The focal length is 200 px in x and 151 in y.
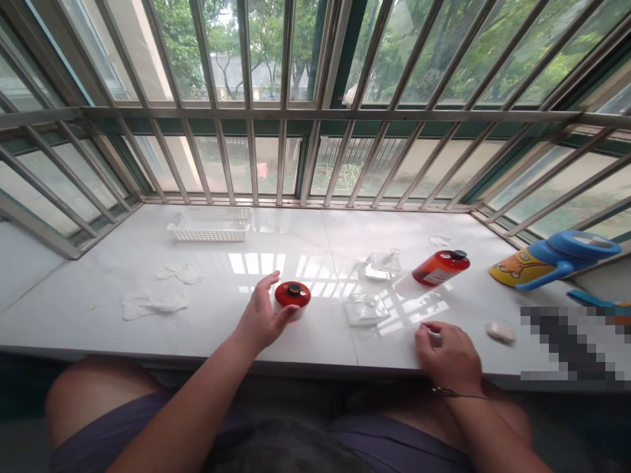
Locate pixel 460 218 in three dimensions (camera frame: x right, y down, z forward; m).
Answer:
(0.573, -0.101, 0.979)

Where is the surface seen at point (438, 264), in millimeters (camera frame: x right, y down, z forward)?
(290, 91, 575)

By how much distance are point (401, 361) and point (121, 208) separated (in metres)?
1.075

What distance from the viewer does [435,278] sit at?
0.598 meters

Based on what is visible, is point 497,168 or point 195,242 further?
point 497,168

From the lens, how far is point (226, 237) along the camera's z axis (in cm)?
61.2

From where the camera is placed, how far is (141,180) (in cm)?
73.1

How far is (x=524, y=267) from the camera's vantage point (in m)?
0.640

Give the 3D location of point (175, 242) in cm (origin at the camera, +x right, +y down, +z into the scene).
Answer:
(-48.3, 2.9, 61.6)

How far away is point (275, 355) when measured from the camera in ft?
1.365

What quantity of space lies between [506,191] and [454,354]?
2.823 ft

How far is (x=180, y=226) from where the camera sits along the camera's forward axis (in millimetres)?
624

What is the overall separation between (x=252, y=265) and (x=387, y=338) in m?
0.945

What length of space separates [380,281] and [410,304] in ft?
3.448

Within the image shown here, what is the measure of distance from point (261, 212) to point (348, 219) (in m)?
0.375

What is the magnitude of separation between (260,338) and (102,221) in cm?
80.2

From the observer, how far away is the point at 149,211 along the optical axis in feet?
2.355

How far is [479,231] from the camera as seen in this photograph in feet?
3.072

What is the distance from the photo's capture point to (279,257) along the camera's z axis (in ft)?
4.183
